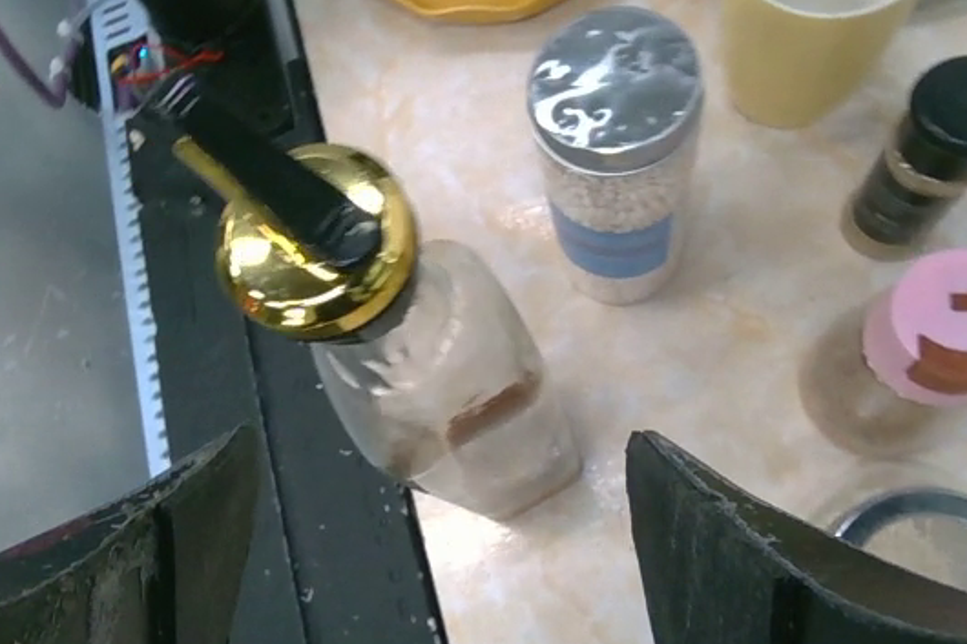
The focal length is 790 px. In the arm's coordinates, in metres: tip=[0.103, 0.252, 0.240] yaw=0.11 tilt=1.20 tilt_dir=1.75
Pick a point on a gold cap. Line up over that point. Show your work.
Gold cap: at (314, 300)
Spot straight below the gripper: (539, 544)
Error right in the image ≈ -0.016 m
Error up in the image ≈ 0.020 m
Image right, in the arm's axes = (cos(yaw), sin(yaw)) = (cos(0.11), sin(0.11)) = (0.994, 0.110)
Image up, in the arm's axes = (-sin(yaw), cos(yaw)) = (-0.110, 0.994)
Move = error right · image right + error up · image up = -0.016 · (0.994, 0.110) + 0.020 · (-0.110, 0.994) = (-0.018, 0.018) m
New position = tip + move = (0.103, 0.252) + (-0.018, 0.018) = (0.085, 0.270) m
Distance to move = √((-0.018)² + 0.018²) = 0.025 m
Lined up already (within 0.02 m)? 0.025 ≥ 0.02, so no
